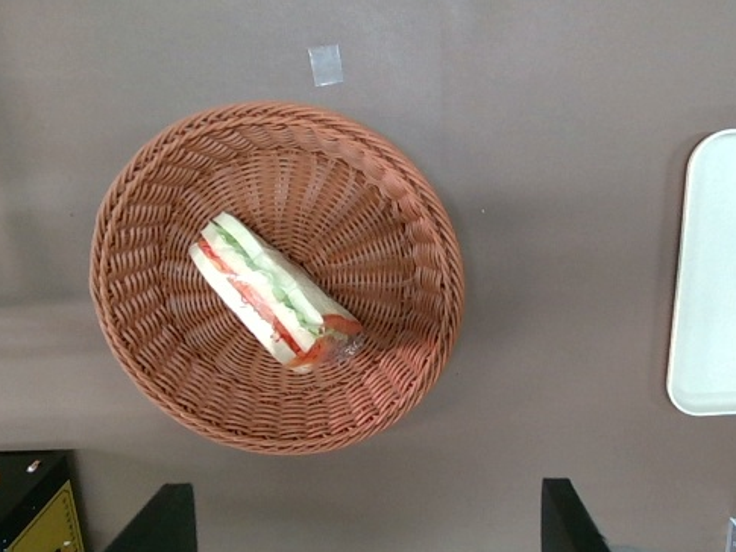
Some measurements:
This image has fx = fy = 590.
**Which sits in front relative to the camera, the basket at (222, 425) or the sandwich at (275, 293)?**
sandwich

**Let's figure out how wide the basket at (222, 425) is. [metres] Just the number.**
0.295

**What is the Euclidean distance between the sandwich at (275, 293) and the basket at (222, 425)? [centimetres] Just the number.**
15.6

